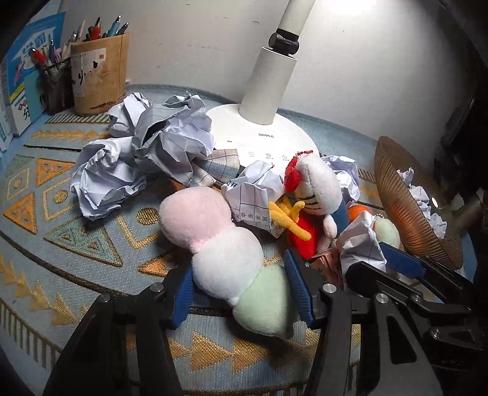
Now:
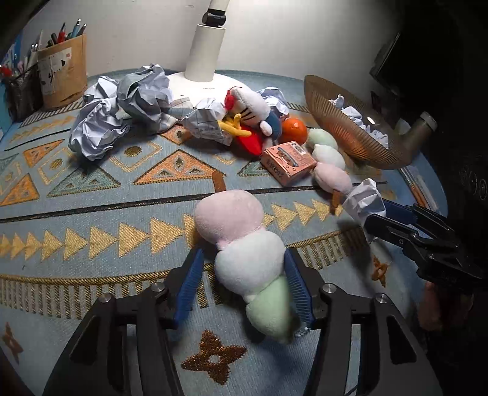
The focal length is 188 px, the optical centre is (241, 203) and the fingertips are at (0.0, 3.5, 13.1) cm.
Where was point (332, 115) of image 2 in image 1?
[398, 194]
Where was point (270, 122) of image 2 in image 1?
[336, 218]
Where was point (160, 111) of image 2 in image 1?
[191, 169]
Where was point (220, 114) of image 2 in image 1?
[275, 193]
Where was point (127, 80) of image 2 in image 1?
[148, 116]
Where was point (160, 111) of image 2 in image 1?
[191, 167]
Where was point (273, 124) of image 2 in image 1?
[339, 220]
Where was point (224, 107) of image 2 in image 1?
[283, 183]
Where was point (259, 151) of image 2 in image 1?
[312, 253]
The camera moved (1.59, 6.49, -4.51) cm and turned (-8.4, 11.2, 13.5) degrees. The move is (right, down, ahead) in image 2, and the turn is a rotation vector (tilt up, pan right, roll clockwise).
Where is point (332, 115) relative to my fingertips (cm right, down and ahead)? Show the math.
Match in image 1: (398, 194)
Lens distortion: too large to triangulate
Depth by eye ≈ 22.7 cm
Right of the camera ≈ 13.1 cm
Down from the camera ≈ -12.7 cm
Offset = (right, down, depth) - fingertips = (13.1, -12.7, 22.7) - (0.0, 3.5, 13.1) = (13.1, -16.2, 9.6) cm
Would the fingertips close on that exact spot? no
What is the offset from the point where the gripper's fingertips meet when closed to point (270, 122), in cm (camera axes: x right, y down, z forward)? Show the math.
Match in image 1: (336, 218)
Lens distortion: too large to triangulate
Depth by eye ≈ 19.4 cm
Right of the camera ≈ 3.1 cm
Down from the camera ≈ -9.0 cm
Offset = (right, down, depth) - fingertips = (3.1, -9.0, 19.4) - (0.0, 3.5, 13.1) = (3.1, -12.5, 6.3) cm
Would the fingertips close on that exact spot? no
